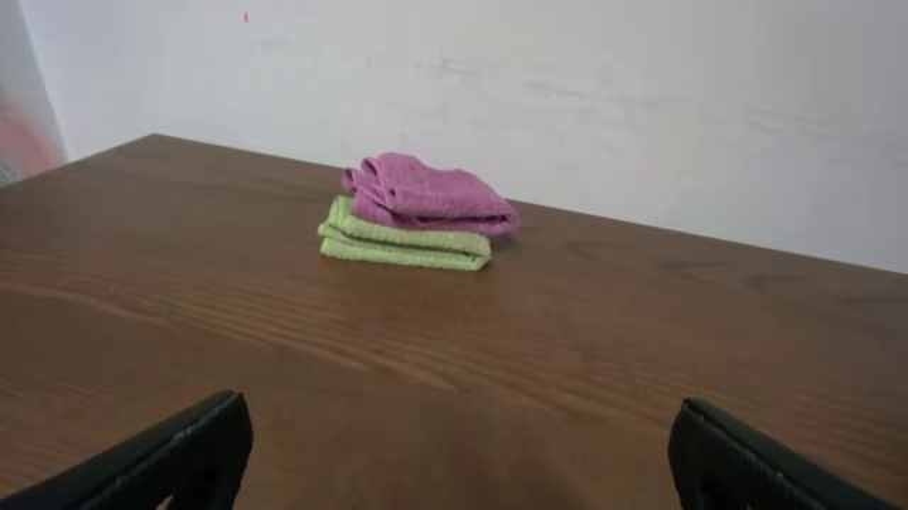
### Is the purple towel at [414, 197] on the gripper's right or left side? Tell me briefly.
Horizontally, the purple towel at [414, 197] is offset from the gripper to the left.

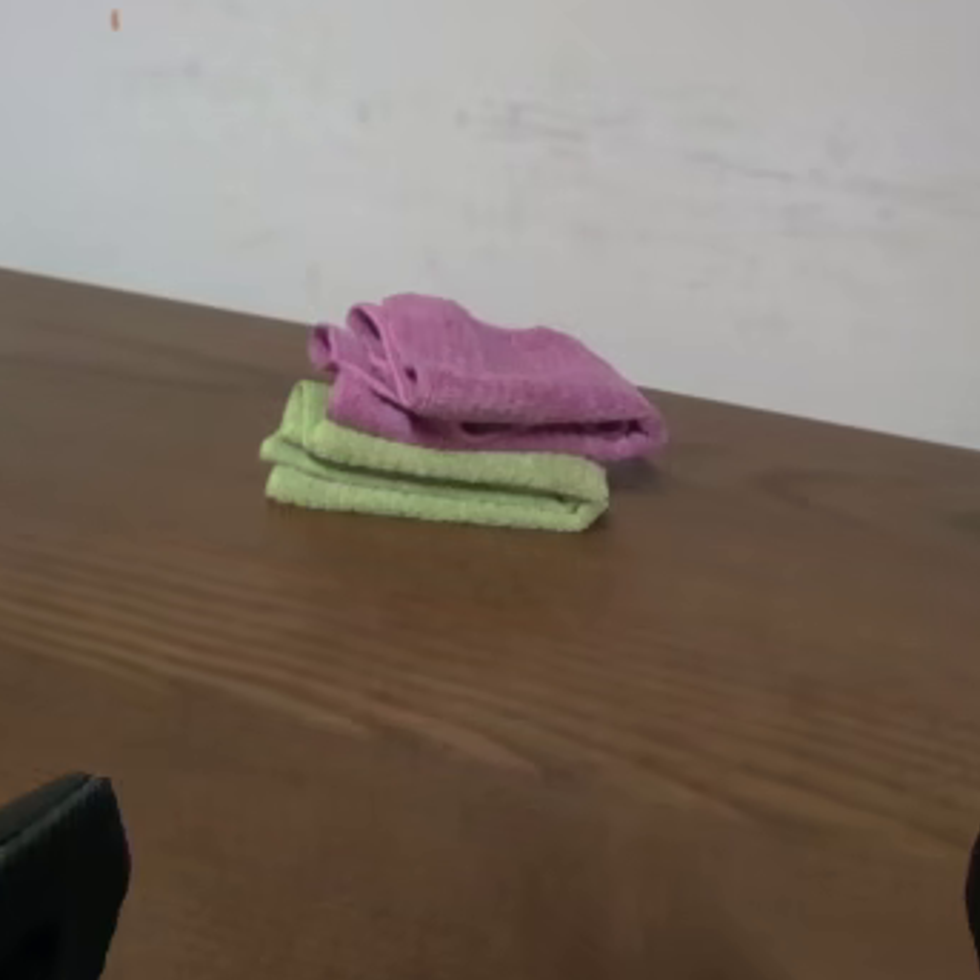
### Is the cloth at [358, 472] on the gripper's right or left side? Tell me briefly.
Horizontally, the cloth at [358, 472] is offset from the gripper to the left.

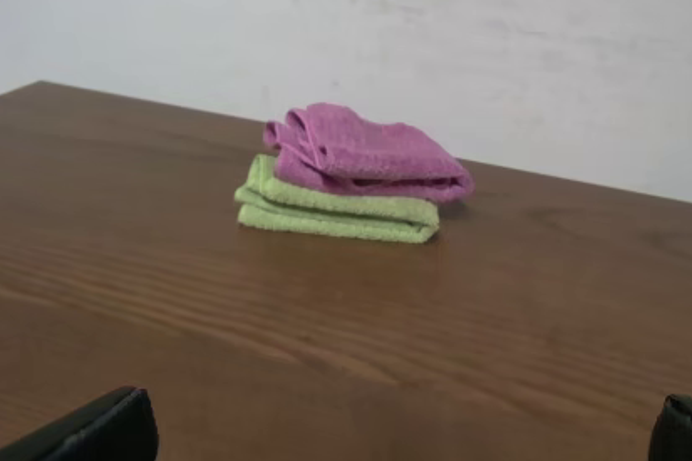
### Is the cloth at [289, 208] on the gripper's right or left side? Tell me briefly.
Horizontally, the cloth at [289, 208] is offset from the gripper to the left.

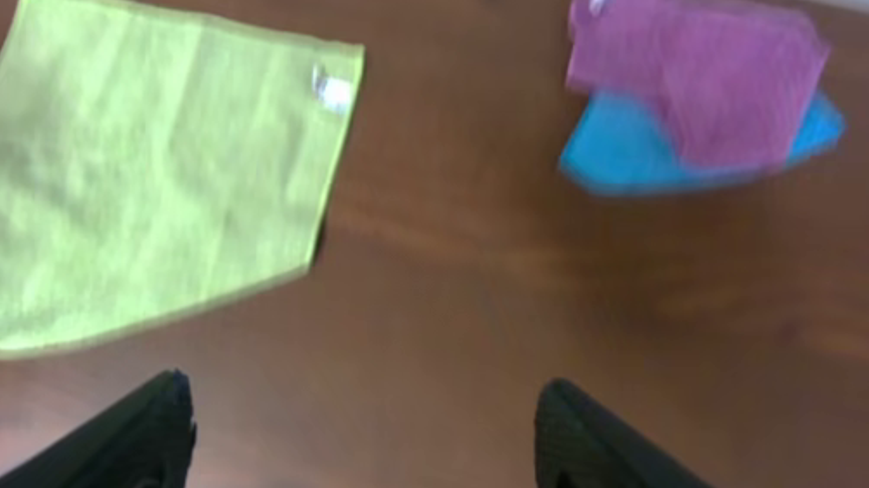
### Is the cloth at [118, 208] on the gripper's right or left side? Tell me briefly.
Horizontally, the cloth at [118, 208] is offset from the gripper to the left.

